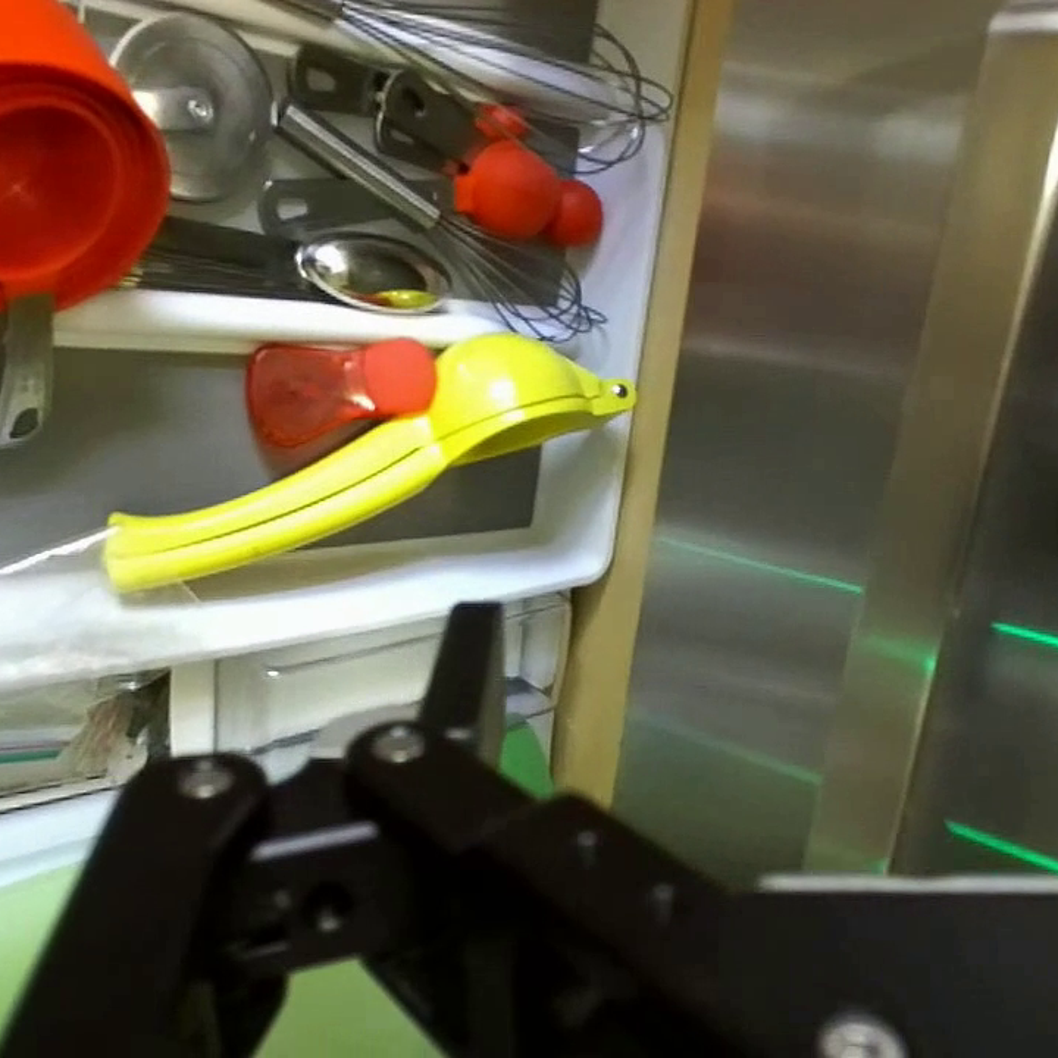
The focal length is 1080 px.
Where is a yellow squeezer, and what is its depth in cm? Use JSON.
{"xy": [515, 398], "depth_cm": 45.1}
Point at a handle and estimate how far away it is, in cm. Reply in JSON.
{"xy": [306, 130], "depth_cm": 41.5}
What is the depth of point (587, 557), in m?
0.55
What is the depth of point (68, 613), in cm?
38.4
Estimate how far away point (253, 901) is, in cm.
10.9
